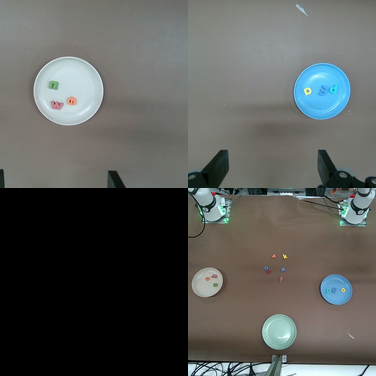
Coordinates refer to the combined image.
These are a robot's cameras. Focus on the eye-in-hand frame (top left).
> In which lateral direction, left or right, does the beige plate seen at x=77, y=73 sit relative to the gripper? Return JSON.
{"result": "right"}
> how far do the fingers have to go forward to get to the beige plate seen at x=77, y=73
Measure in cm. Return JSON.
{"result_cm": 35.8}
